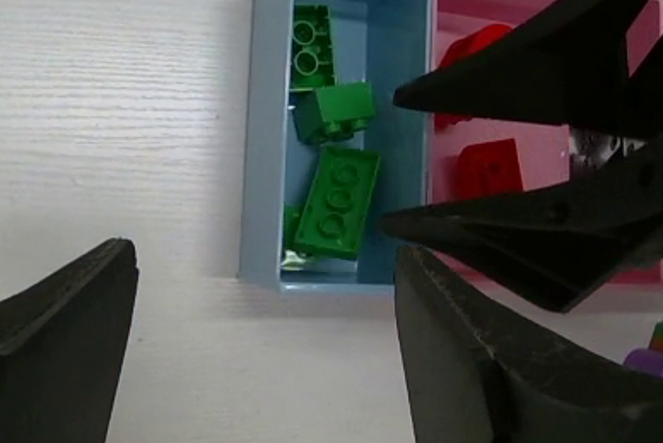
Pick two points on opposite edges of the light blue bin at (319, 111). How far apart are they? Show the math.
True size ~ 9.1 cm
Edge pixels: (249, 108), (425, 117)
Apparent size = sqrt((425 - 249)**2 + (117 - 108)**2) = 176 px
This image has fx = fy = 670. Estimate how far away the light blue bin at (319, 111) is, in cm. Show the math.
Depth = focal length * true size / apparent size = 670 * 9.1 / 176 = 34.6 cm
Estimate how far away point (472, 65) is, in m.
0.276
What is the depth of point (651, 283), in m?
0.395
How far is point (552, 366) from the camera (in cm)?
7.9
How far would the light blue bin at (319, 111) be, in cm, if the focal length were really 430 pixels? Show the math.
Depth = focal length * true size / apparent size = 430 * 9.1 / 176 = 22.2 cm
